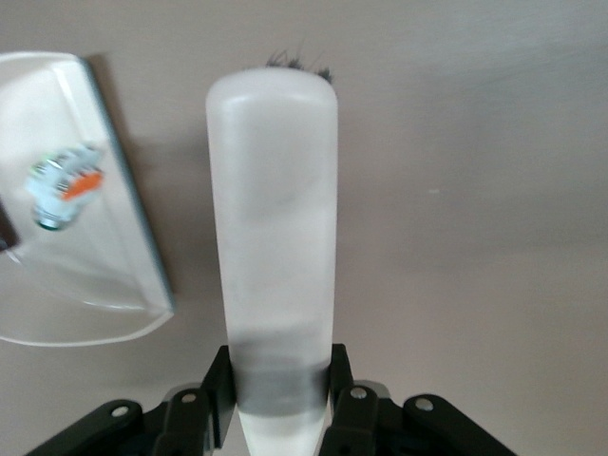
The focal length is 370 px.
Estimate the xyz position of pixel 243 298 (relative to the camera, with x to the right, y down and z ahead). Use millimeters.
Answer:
(-22, 25, 130)

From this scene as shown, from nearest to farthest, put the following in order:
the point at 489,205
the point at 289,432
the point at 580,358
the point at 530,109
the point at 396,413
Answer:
the point at 396,413, the point at 289,432, the point at 530,109, the point at 489,205, the point at 580,358

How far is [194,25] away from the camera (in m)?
0.253

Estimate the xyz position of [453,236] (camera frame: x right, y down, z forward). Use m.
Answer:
(0.116, 0.005, 0.288)

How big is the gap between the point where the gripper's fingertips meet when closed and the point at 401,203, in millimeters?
166

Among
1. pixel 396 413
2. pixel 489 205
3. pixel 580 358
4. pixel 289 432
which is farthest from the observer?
pixel 580 358

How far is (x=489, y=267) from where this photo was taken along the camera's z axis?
0.294 metres

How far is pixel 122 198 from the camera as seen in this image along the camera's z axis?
312 mm

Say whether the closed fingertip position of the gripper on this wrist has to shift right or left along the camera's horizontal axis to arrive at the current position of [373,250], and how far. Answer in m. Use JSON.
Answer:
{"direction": "right", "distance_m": 0.066}

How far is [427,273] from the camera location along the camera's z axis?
302 millimetres

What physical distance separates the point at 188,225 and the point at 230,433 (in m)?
0.231

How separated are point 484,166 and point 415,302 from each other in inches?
4.88

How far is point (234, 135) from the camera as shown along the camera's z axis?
0.377 ft

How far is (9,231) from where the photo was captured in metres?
0.341

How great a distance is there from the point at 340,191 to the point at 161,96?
0.153m

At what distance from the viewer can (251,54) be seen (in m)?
0.256

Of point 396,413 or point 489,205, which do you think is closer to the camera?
point 396,413

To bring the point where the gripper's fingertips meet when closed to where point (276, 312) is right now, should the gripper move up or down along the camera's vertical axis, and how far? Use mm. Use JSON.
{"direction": "up", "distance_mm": 31}

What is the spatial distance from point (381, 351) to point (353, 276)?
82 mm

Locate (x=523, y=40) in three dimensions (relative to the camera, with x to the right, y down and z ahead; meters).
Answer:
(0.138, -0.120, 0.230)

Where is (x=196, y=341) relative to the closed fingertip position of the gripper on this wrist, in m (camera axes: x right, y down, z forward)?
(-0.098, 0.051, 0.197)

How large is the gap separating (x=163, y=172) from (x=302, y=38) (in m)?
0.150

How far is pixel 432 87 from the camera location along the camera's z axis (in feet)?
0.815

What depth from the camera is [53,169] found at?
0.310m

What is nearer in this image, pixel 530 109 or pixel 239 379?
pixel 239 379

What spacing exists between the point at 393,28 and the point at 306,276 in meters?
0.192

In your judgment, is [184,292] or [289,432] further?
[184,292]
